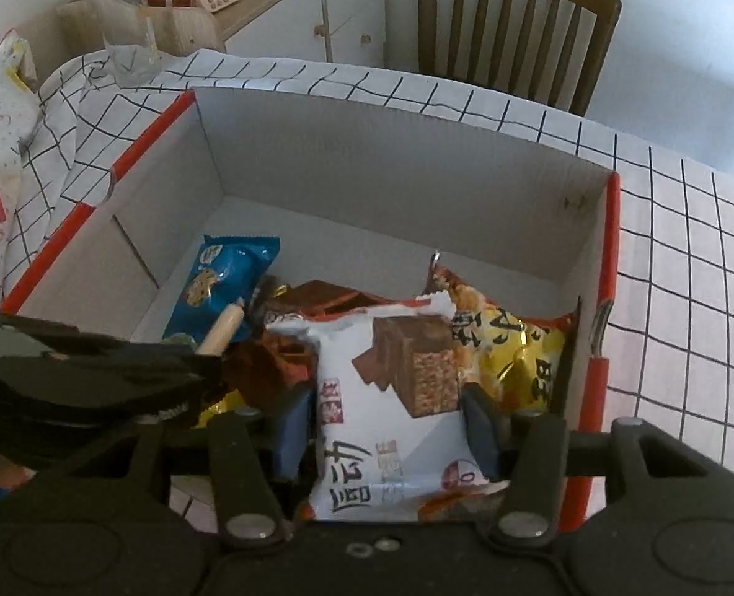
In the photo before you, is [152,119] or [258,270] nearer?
[258,270]

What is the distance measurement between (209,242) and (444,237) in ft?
0.510

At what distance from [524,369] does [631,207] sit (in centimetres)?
24.6

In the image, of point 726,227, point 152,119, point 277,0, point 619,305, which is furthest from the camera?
point 277,0

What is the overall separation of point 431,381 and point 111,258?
0.709ft

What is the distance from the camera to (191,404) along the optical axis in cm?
14.9

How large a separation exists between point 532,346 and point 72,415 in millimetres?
164

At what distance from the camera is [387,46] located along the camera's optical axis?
1021 mm

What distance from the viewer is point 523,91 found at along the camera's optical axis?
0.928 m

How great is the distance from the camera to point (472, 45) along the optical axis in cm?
92.0

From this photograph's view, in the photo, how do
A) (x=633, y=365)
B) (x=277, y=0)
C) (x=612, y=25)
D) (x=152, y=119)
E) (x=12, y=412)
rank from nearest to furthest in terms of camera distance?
1. (x=12, y=412)
2. (x=633, y=365)
3. (x=152, y=119)
4. (x=277, y=0)
5. (x=612, y=25)

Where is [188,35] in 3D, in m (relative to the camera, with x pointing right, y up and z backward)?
(-0.230, 0.329, -0.482)

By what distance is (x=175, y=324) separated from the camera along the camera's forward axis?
0.263 meters

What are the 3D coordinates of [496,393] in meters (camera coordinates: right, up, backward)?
(0.051, -0.038, -0.173)

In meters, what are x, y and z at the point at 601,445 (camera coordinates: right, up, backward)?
(0.047, -0.030, -0.081)

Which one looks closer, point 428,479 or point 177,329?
point 428,479

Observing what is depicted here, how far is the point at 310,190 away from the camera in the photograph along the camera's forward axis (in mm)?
312

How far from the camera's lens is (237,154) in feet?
1.014

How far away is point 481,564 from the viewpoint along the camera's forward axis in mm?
50

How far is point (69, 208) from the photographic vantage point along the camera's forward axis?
1.205ft

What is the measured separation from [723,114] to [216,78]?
3.514ft

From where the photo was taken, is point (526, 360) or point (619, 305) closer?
point (526, 360)

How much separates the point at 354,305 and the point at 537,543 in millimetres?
181
